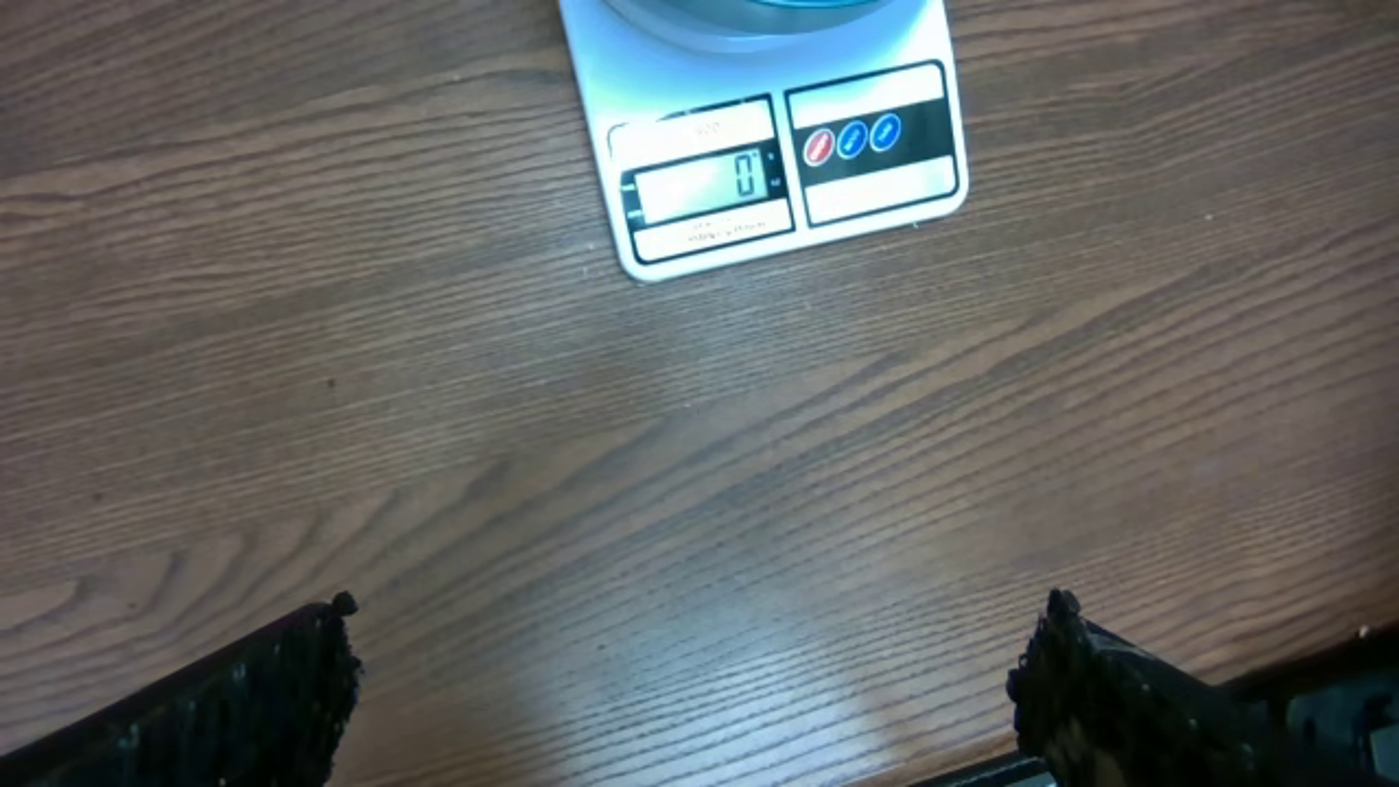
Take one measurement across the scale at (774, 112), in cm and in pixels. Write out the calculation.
Physical span ~ 15.1 cm
Opposite edges: (594, 144), (952, 63)
Span in the image = sqrt((952 - 594)**2 + (144 - 63)**2) = 367 px
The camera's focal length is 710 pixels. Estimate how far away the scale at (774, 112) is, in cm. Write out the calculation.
Distance from the camera = focal length * physical span / span in the image = 710 * 15.1 / 367 = 29.2 cm
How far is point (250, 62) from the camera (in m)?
0.285
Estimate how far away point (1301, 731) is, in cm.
34.0
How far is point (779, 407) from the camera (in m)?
0.319
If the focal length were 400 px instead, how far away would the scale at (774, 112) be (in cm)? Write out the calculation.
Distance from the camera = focal length * physical span / span in the image = 400 * 15.1 / 367 = 16.5 cm
